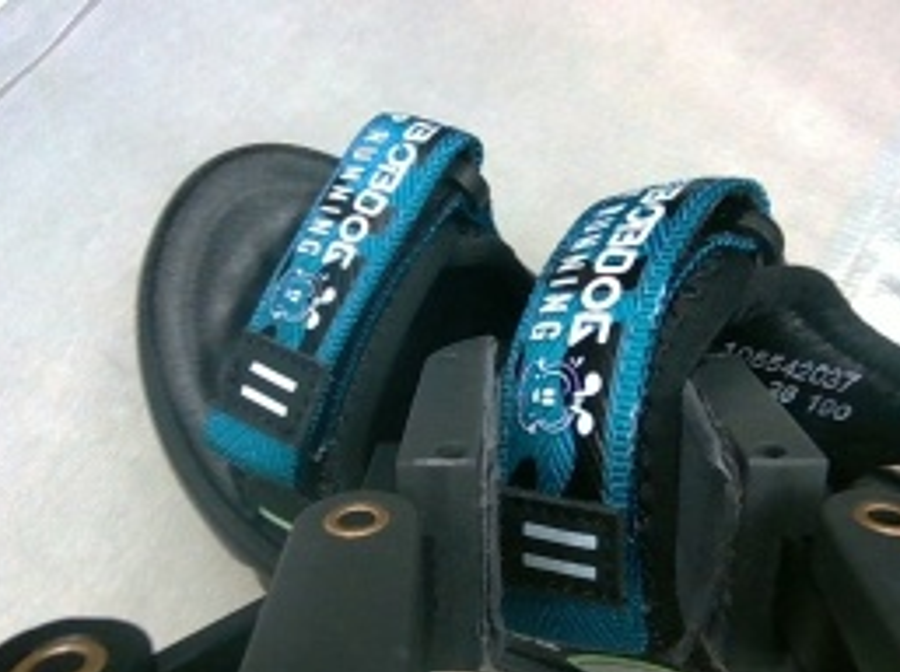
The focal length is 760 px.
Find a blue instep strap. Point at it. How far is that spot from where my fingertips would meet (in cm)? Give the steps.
Where the fingertips would meet: pixel (559, 387), depth ≈ 10.8 cm
Blue instep strap: pixel (646, 236), depth ≈ 10.0 cm
Ahead = object depth - fingertip depth = 10.0 - 10.8 = -0.8 cm
Right of the fingertips ≈ 1.1 cm
Down from the fingertips ≈ -2.0 cm
Total distance = sqrt(ahead^2 + right^2 + down^2) = sqrt((-0.8)^2 + 1.1^2 + (-2.0)^2) = 2.4 cm
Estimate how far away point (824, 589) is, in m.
0.074
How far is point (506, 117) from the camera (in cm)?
19.9
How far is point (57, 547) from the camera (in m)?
0.164
